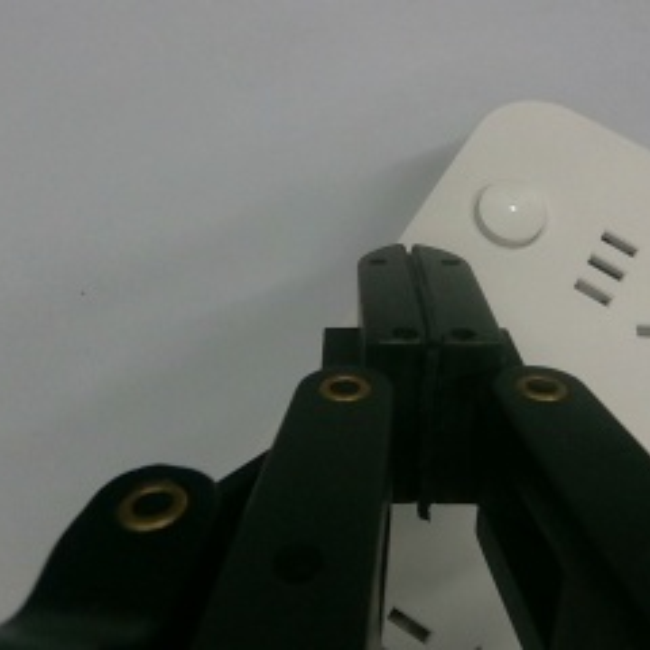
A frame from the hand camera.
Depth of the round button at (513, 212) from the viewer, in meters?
0.124
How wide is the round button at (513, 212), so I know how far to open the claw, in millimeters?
15
